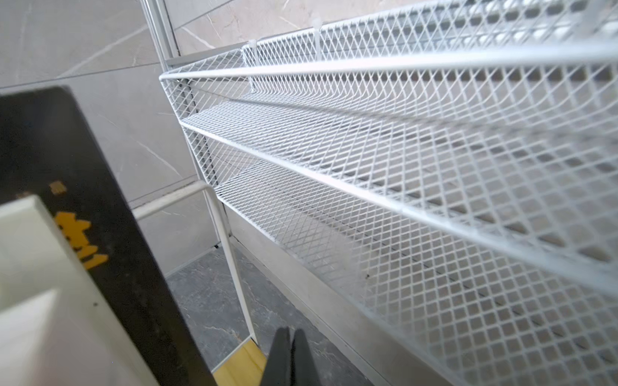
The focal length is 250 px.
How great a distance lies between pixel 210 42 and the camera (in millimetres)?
402

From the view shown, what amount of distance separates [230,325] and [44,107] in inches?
18.53

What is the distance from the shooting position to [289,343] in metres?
0.082

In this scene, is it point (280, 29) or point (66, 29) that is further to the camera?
point (66, 29)

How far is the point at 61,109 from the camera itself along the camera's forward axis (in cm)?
8.3

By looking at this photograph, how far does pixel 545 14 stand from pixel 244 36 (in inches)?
12.23

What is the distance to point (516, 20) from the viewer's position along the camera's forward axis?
4.94 inches

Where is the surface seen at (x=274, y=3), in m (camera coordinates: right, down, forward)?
(-0.038, -0.192, 0.272)

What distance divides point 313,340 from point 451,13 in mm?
443

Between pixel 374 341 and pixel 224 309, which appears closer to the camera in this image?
pixel 374 341

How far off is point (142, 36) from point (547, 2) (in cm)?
63.2

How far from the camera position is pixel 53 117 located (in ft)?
0.268

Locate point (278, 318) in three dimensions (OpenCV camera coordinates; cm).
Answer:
(-6.0, 22.4, 47.1)

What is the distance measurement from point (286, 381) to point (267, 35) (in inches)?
12.78

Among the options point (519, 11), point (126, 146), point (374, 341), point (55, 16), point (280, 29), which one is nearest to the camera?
point (519, 11)

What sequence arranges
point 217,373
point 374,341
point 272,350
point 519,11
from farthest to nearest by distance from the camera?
point 374,341 > point 217,373 > point 519,11 > point 272,350

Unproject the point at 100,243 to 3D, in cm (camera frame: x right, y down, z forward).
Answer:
(-8.1, 1.8, 9.2)

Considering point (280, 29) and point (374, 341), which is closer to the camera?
point (280, 29)

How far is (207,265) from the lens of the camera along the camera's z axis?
0.609 meters

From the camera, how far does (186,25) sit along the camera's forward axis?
1.480 feet

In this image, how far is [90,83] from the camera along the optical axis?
467 millimetres

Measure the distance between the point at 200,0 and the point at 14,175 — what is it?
16.45 inches

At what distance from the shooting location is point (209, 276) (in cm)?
57.6
